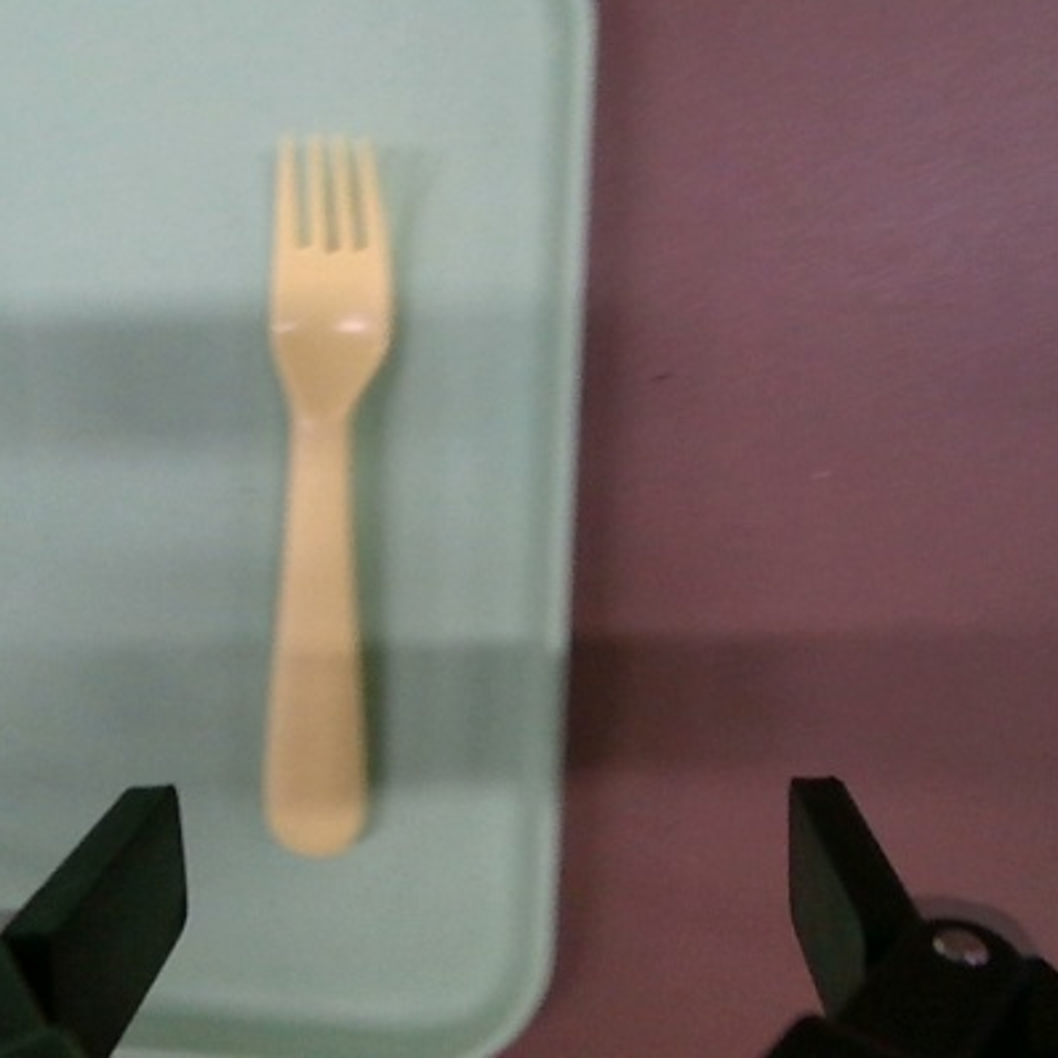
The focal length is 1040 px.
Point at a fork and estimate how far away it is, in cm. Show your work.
Position in the image: (326, 499)
Opposite edges: (326, 854), (334, 137)
Size in the image = √((334 - 326)² + (854 - 137)²) = 717 px
True size ≈ 15.9 cm
Depth = focal length · true size / size in the image = 1040 · 15.9 / 717 = 23.1 cm
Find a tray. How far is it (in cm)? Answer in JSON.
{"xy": [14, 179], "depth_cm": 22.2}
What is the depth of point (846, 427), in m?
0.22
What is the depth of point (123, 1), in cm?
21.6
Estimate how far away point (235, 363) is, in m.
0.22
